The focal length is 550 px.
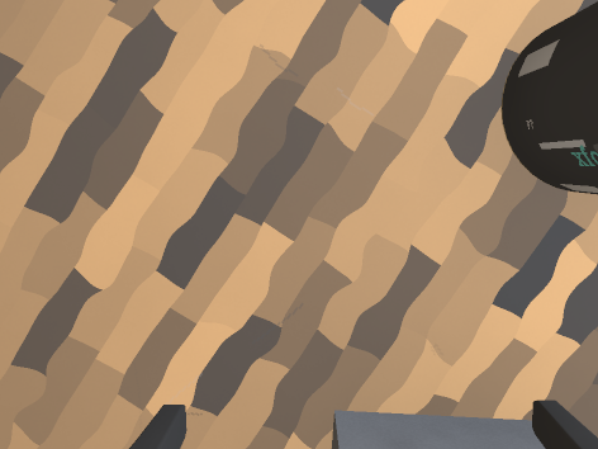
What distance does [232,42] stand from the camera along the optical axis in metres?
0.169

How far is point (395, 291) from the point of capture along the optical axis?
6.98 inches

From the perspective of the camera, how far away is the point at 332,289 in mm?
177

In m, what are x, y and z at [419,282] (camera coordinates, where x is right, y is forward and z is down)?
(0.039, 0.177, 0.019)

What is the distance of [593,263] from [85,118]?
16.8 centimetres

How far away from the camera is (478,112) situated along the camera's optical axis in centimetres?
17.1

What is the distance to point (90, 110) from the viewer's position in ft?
0.564

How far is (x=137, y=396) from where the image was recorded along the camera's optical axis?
182mm

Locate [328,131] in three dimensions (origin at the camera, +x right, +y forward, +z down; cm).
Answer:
(0.9, 17.2, -2.9)

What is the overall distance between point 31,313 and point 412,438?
12.5 cm

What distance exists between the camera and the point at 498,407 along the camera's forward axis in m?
0.181

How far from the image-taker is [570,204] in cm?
17.3

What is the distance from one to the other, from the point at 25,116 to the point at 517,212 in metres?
0.157

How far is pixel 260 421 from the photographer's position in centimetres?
18.3

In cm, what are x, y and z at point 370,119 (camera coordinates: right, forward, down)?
(2.3, 17.1, -3.3)
